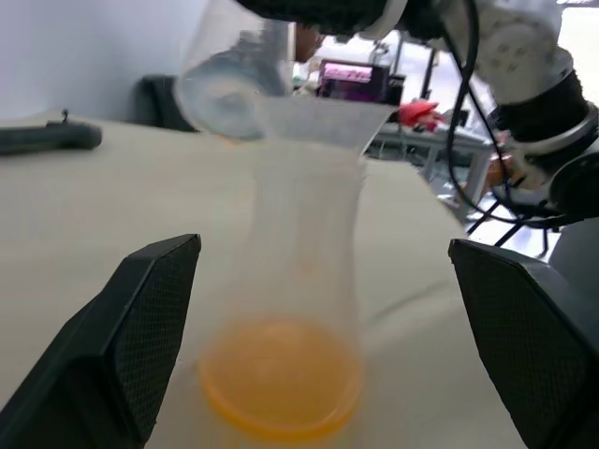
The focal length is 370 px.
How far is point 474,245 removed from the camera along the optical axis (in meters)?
0.091

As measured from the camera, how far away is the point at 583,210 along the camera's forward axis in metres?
0.301

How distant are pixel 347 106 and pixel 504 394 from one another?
0.100 meters

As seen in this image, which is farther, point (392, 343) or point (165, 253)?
point (392, 343)

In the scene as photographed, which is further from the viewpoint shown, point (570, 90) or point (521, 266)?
point (570, 90)

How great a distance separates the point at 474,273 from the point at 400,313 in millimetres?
191

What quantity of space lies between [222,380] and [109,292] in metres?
0.143

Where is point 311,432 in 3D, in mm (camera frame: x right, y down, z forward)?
(7, 95, 171)

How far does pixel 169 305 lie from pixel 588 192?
0.341 meters

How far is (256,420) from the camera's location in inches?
6.76

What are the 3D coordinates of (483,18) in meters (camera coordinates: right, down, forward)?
(0.121, -0.137, 0.235)

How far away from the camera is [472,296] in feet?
0.300

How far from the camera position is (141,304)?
0.064 metres

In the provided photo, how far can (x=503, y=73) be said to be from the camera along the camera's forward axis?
259 millimetres

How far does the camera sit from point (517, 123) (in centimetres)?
28.6

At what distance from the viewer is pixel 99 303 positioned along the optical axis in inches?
2.46

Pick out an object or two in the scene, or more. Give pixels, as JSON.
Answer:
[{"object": "funnel", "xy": [323, 120]}]

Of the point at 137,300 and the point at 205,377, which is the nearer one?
the point at 137,300
